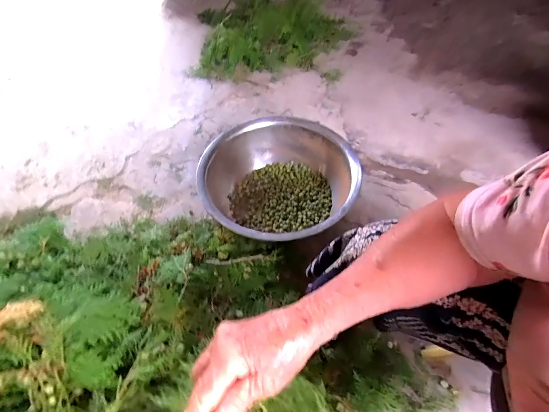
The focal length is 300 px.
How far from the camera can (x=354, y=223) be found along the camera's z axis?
3.032 ft

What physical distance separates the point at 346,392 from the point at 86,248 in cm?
80.9

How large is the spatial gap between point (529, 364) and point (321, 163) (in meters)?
0.751

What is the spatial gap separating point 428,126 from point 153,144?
40.18 inches

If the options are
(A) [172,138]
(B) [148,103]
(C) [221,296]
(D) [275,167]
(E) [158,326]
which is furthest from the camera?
(B) [148,103]

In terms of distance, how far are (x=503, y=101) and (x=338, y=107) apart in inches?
27.38

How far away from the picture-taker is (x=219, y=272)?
73.6 centimetres

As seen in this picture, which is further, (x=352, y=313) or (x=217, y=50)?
(x=217, y=50)

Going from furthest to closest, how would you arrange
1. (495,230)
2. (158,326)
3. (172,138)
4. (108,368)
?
(172,138), (158,326), (108,368), (495,230)

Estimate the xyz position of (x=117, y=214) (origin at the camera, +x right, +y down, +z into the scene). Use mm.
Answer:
(-510, 29, 967)

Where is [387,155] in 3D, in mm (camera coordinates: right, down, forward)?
(395, -176, 1035)

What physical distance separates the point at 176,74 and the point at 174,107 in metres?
0.243

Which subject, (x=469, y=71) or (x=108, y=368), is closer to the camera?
(x=108, y=368)

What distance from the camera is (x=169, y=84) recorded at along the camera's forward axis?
133.6cm

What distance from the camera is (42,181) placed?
1064mm

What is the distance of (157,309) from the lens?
59.2cm

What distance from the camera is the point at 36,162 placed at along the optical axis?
43.57 inches

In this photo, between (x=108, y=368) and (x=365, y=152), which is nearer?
(x=108, y=368)

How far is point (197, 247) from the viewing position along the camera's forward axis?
0.736 metres

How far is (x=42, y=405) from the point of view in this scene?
412 millimetres

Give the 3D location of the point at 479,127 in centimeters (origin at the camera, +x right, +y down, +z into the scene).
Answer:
(76.3, -29.3, 110.8)

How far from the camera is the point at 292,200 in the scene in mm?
923
